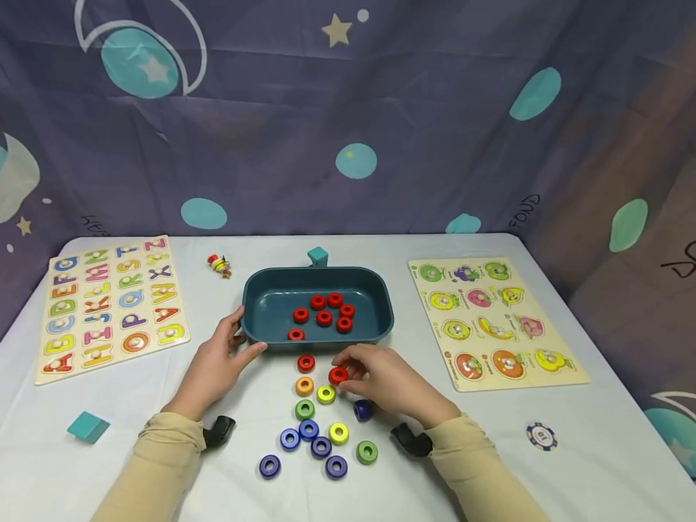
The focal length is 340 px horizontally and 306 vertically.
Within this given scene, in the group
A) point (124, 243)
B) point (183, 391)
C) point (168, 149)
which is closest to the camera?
point (183, 391)

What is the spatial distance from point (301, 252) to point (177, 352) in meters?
0.33

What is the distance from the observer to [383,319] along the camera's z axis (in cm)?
60.0

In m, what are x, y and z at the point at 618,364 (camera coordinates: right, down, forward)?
(0.439, 0.187, 0.593)

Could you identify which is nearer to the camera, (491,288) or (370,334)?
(370,334)

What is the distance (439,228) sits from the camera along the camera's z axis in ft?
2.62

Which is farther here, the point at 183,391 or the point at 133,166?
the point at 133,166

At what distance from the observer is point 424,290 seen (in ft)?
2.21

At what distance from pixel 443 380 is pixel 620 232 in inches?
15.66

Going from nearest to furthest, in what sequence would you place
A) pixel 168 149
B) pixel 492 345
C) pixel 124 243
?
pixel 168 149 → pixel 492 345 → pixel 124 243

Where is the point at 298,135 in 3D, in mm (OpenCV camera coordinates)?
(-82, -231, 557)

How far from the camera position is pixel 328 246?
29.63 inches

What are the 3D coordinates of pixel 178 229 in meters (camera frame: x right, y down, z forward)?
(-0.366, -0.076, 0.707)

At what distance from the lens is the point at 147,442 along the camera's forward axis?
370mm

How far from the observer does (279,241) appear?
0.76m

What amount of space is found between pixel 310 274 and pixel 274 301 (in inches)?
3.36

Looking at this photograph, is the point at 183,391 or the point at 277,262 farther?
the point at 277,262

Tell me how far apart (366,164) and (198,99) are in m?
0.30

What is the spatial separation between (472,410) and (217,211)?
593mm

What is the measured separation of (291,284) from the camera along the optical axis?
0.61 m

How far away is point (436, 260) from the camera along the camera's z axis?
0.74m

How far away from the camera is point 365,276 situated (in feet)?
2.01

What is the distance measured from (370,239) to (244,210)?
292 mm
